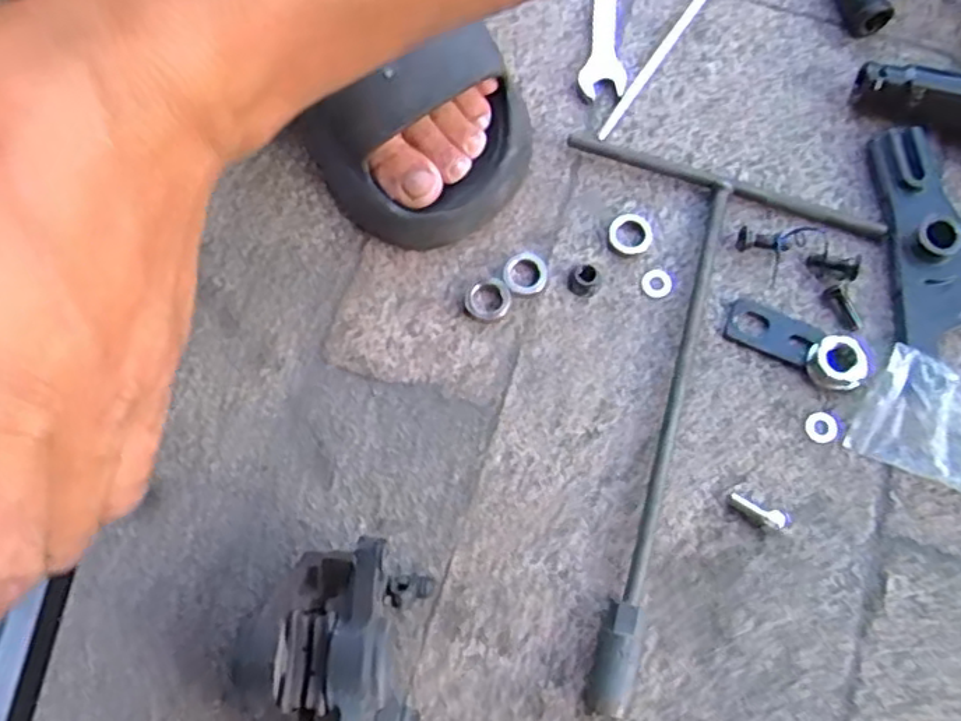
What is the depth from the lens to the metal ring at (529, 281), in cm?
43.0
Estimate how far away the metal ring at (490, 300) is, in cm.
42.5
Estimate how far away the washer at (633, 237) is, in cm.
44.0
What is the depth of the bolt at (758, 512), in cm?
39.7
